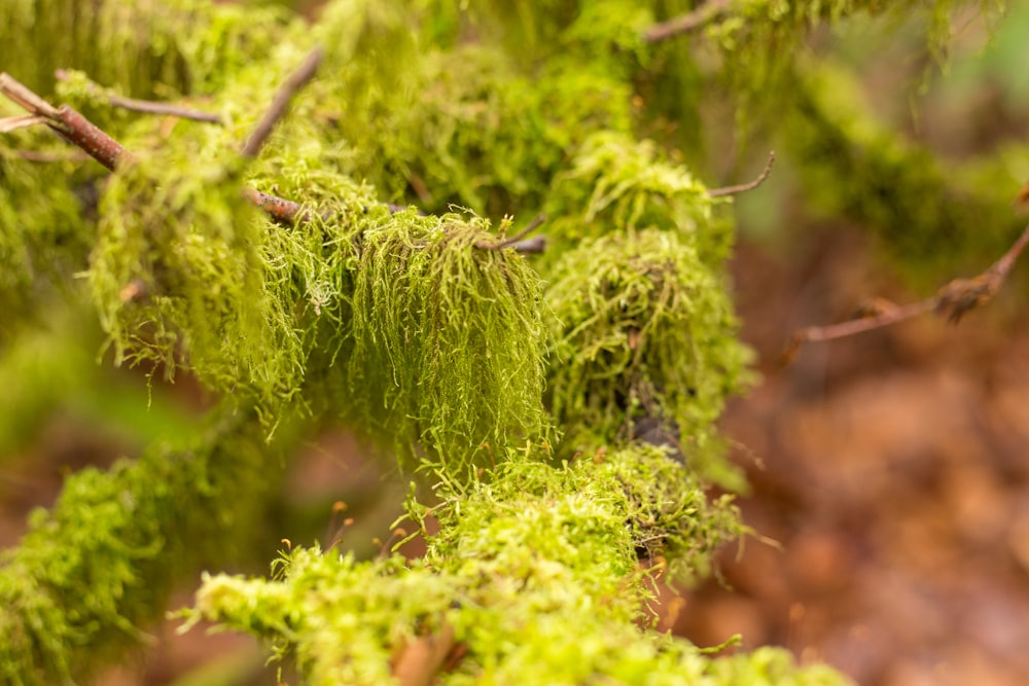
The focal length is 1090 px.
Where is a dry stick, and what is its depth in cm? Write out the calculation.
Position in the image: (146, 104)
Opposite edges: (54, 73), (220, 122)
Apparent size = sqrt((220 - 54)**2 + (122 - 73)**2) = 173 px
True size ~ 4.5 cm
Depth = focal length * true size / apparent size = 1090 * 4.5 / 173 = 28.4 cm
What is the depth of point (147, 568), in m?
0.32
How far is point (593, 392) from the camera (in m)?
0.27
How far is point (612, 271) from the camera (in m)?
0.27
